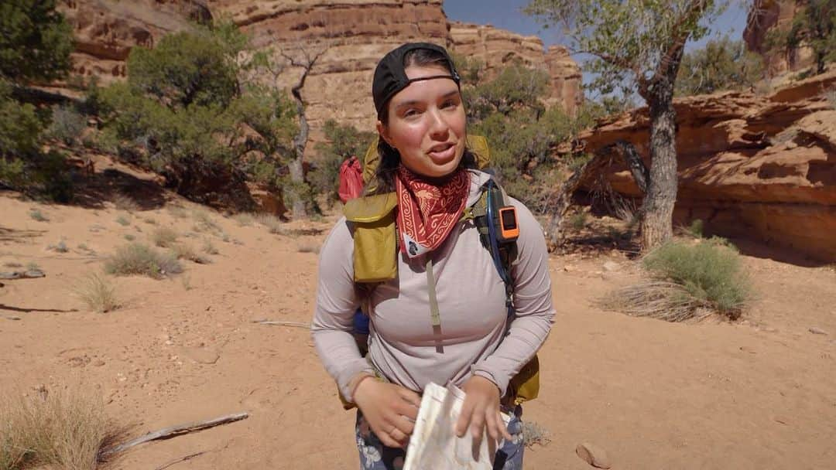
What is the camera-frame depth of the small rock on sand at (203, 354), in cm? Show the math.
Edges: (180, 353), (220, 357)
Actual size across the line of sight ≈ 36.9 cm
Size in pixels = √((220 − 180)² + (357 − 353)²) = 40 px
Focal length ≈ 400 px
Distance from the camera = focal length × actual size / size in pixels = 400 × 36.9 / 40 = 369.0 cm
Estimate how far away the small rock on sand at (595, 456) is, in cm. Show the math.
Edges: (575, 448), (611, 465)
Actual size across the line of sight ≈ 24.8 cm
Size in pixels = √((611 − 575)² + (465 − 448)²) = 40 px
Distance from the camera = focal length × actual size / size in pixels = 400 × 24.8 / 40 = 248.0 cm
